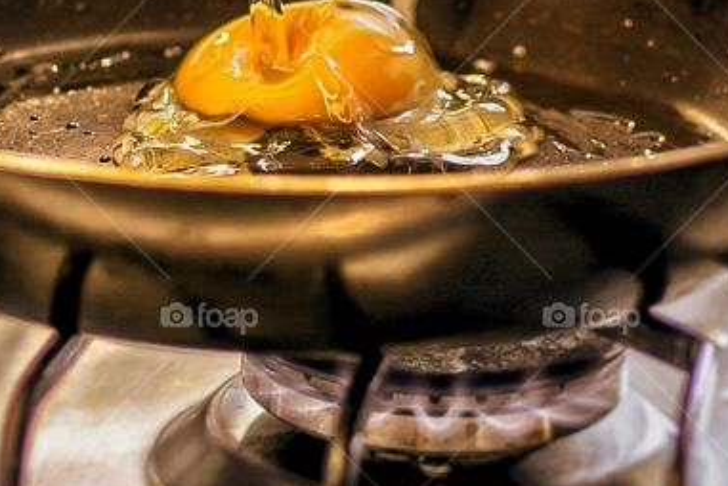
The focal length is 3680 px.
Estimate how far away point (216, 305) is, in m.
0.601
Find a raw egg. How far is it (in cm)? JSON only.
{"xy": [320, 100], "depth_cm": 69.3}
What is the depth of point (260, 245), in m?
0.584
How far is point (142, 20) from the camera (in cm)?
77.9
